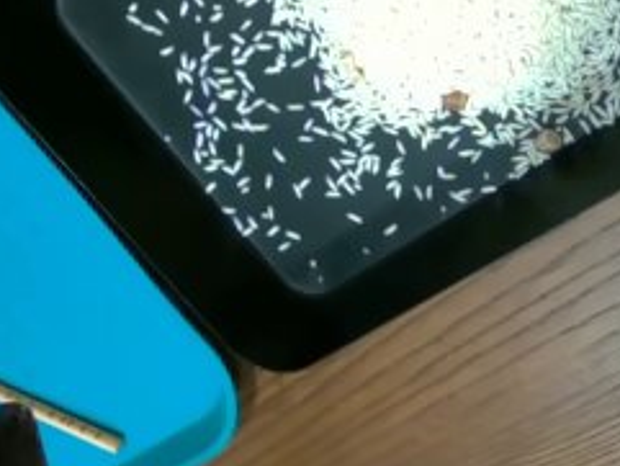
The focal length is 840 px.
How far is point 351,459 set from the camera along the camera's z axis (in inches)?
16.26

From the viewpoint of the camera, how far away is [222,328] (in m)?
0.347

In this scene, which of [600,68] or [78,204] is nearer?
[600,68]

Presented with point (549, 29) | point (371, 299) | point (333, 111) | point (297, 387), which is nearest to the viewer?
point (549, 29)

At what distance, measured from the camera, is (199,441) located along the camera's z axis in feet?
1.394

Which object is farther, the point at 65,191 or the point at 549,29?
the point at 65,191

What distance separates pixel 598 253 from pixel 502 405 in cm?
8.8

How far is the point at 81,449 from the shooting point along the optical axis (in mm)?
471

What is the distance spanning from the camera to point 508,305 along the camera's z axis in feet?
1.116

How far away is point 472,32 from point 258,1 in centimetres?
8.1

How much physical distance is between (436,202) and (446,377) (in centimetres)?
8.7

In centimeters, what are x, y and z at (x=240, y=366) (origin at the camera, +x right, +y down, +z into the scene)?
(-3.0, 6.2, 40.7)

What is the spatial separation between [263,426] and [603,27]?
9.94 inches

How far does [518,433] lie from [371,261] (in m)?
0.103

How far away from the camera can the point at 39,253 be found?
16.31 inches

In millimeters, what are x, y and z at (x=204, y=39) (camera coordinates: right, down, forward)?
(-40, -75, 328)

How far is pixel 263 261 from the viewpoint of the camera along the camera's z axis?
0.369 metres

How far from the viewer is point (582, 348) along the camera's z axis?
0.337 meters

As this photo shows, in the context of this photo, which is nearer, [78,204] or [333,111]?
[333,111]

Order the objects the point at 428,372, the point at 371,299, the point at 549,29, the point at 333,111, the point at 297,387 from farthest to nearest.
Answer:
the point at 297,387, the point at 428,372, the point at 371,299, the point at 333,111, the point at 549,29

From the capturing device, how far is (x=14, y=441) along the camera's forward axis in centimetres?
9.8

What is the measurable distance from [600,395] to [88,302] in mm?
239

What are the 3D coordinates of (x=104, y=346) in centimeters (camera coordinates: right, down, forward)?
(-9.7, 5.3, 42.9)
